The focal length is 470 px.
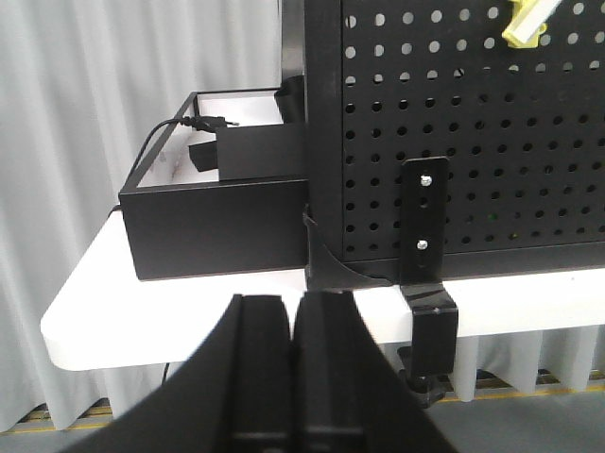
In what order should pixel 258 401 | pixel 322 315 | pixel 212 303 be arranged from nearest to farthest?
pixel 258 401, pixel 322 315, pixel 212 303

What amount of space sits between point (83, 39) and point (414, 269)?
882 millimetres

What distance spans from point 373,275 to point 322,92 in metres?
0.130

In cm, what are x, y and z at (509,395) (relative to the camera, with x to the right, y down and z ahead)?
(60.8, 52.3, 128.8)

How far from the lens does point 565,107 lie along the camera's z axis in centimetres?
28.0

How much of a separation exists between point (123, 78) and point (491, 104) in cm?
84.3

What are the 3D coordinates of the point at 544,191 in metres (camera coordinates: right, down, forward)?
(0.167, -0.010, 0.305)

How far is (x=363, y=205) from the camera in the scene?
0.299 m

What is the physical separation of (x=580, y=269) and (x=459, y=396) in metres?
1.068

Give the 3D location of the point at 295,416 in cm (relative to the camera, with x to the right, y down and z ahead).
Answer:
(0.1, 3.2, 7.1)

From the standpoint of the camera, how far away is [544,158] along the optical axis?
293 mm

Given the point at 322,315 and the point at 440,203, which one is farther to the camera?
the point at 440,203

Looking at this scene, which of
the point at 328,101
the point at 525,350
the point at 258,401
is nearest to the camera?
the point at 258,401

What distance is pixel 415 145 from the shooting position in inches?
11.25

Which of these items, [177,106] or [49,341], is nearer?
[49,341]

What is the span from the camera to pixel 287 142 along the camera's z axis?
0.339 metres

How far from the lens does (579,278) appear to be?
1.071 feet

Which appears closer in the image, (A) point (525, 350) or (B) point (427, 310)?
(B) point (427, 310)

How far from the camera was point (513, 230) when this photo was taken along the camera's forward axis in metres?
0.313

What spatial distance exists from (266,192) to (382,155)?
0.087 metres

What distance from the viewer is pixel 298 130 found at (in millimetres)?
341

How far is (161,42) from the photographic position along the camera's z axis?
96.5cm
